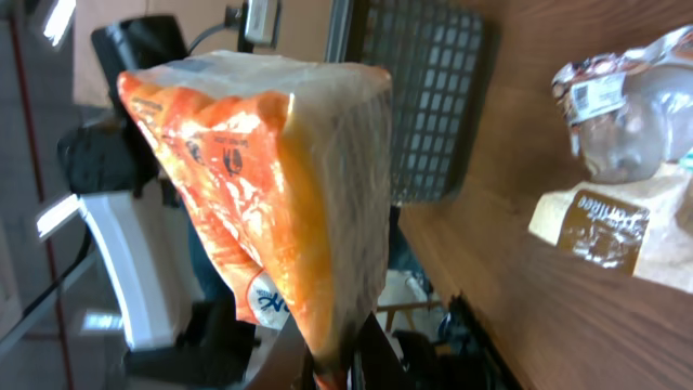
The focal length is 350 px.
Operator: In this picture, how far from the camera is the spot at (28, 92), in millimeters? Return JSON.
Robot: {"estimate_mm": 3026}
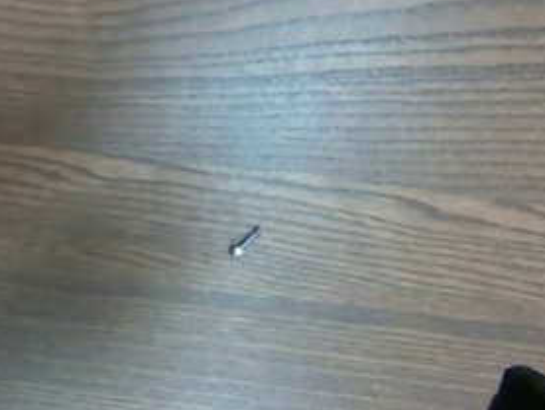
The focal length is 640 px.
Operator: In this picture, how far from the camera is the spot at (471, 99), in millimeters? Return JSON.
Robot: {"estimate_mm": 388}
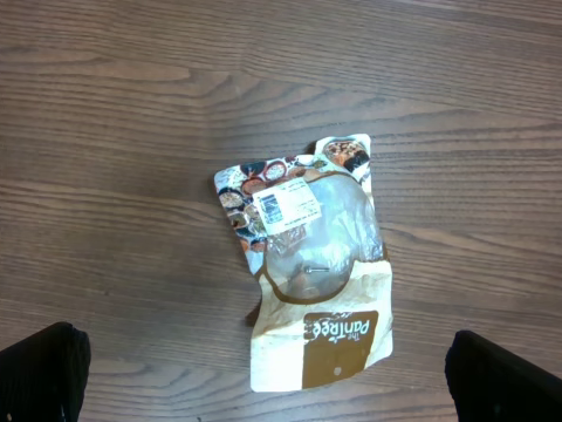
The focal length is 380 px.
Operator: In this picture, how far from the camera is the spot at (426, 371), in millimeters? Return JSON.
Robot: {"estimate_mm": 389}
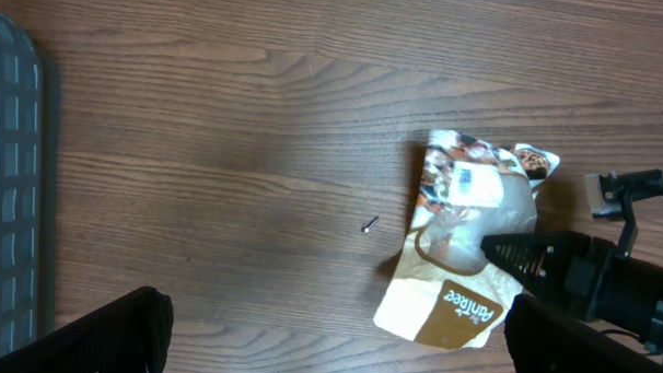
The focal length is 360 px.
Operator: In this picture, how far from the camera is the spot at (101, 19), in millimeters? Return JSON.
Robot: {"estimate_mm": 348}
